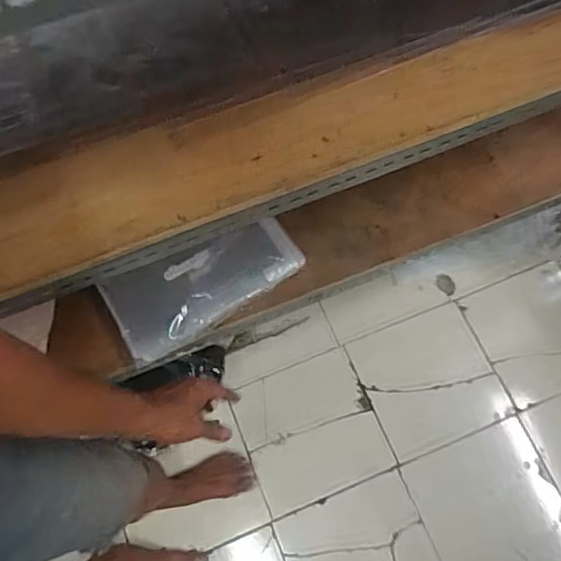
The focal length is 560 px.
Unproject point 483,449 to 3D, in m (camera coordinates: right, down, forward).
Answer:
(0.449, 0.373, 1.230)

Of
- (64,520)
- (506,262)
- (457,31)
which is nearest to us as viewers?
(64,520)

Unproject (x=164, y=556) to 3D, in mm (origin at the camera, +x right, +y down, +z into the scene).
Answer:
(-239, 567, 1145)

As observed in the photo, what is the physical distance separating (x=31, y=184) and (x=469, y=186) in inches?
30.49

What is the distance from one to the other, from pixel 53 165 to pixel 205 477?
78.4 cm

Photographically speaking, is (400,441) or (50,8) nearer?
(50,8)

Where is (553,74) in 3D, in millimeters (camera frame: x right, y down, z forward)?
(327, -246, 666)

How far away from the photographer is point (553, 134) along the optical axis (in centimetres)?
106.3

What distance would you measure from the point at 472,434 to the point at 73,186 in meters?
1.01

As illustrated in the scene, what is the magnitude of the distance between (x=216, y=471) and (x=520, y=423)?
0.68m

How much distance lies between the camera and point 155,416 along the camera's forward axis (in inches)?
21.68

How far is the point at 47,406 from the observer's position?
44.8cm

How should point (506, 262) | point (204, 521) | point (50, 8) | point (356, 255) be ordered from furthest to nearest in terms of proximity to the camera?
point (506, 262) → point (204, 521) → point (356, 255) → point (50, 8)

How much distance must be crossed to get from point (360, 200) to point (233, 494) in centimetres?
66.8

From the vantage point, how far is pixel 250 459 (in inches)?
47.92

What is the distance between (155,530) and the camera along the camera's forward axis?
1.15m

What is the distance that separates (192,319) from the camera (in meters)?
0.91

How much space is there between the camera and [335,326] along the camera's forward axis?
1.34 meters

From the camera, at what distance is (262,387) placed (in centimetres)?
128.1

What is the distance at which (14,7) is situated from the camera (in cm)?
32.4

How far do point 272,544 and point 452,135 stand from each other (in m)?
0.92

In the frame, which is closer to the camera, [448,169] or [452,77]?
[452,77]

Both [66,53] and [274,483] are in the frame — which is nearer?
[66,53]
